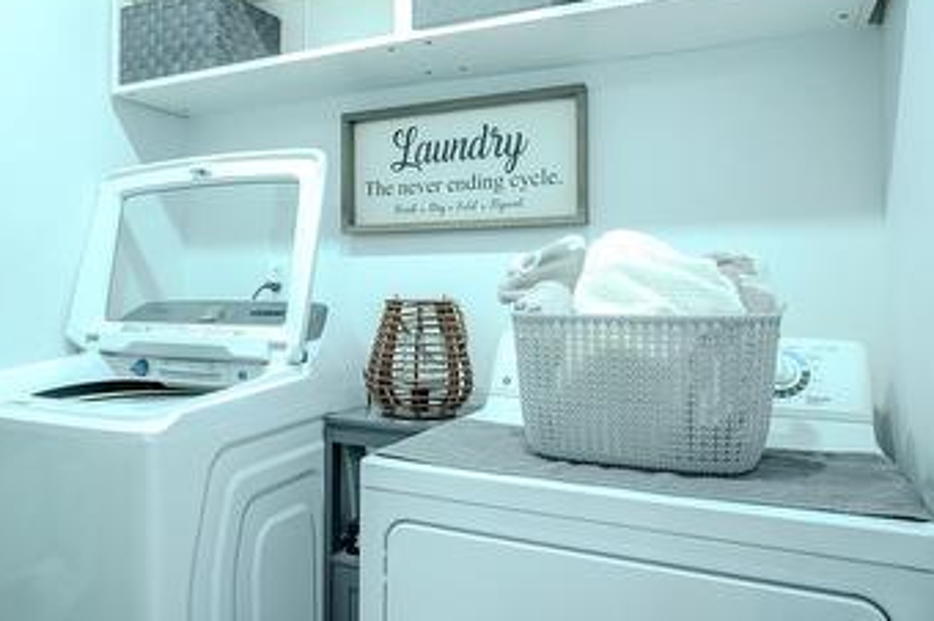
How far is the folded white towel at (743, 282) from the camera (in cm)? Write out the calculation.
Edges: (726, 251), (769, 315)
Actual size ~ 11.6 cm
Size in pixels = sqrt((769 - 726)**2 + (315 - 251)**2) = 77 px
Focal length ~ 700 px
Depth = focal length * actual size / size in pixels = 700 * 11.6 / 77 = 105.5 cm
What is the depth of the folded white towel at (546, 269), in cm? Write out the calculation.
Edges: (499, 284), (582, 264)
Actual size ~ 13.8 cm
Size in pixels = sqrt((582 - 499)**2 + (284 - 264)**2) = 85 px
Depth = focal length * actual size / size in pixels = 700 * 13.8 / 85 = 113.6 cm
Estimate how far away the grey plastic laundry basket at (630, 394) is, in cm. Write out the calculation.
Edges: (518, 394), (774, 394)
Actual size ~ 34.6 cm
Size in pixels = 774 - 518 = 256 px
Depth = focal length * actual size / size in pixels = 700 * 34.6 / 256 = 94.6 cm
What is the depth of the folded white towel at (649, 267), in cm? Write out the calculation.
Edges: (572, 292), (740, 295)
Actual size ~ 23.4 cm
Size in pixels = sqrt((740 - 572)**2 + (295 - 292)**2) = 168 px
Depth = focal length * actual size / size in pixels = 700 * 23.4 / 168 = 97.5 cm
